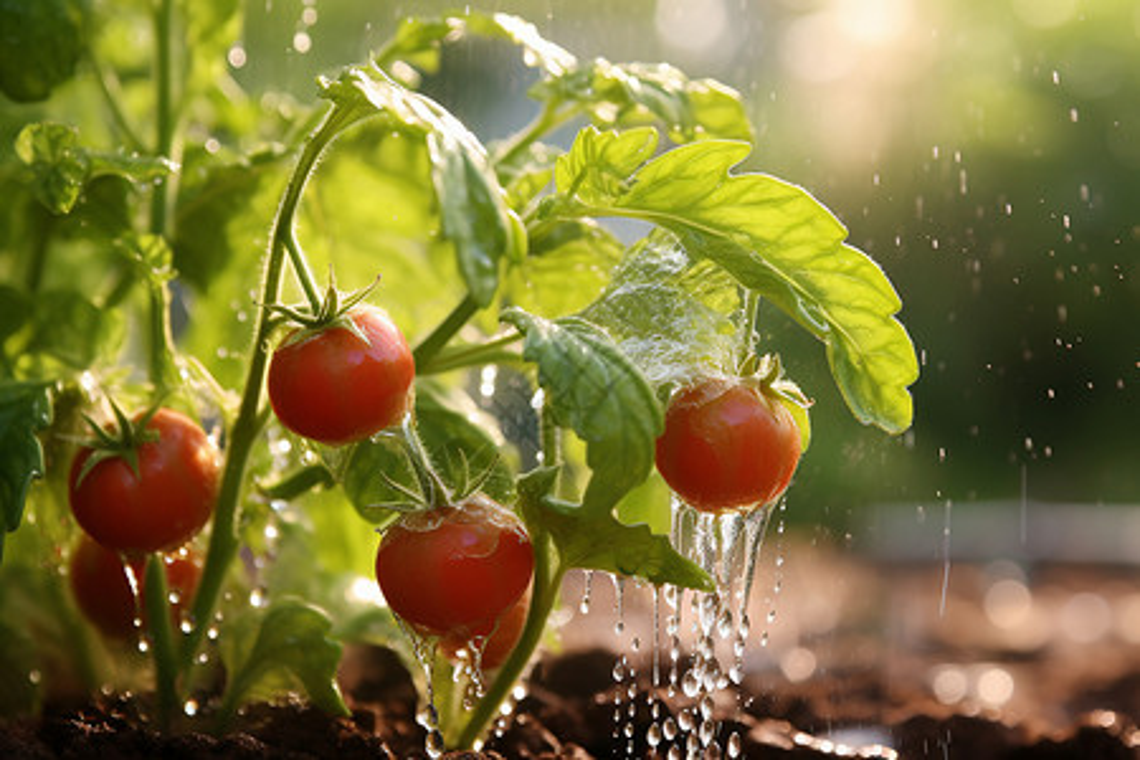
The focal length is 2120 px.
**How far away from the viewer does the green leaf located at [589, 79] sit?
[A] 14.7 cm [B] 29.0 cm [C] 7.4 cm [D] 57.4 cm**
D

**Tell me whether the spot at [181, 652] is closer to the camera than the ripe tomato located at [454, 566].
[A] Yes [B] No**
B

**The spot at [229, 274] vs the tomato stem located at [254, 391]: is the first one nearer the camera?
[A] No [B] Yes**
A

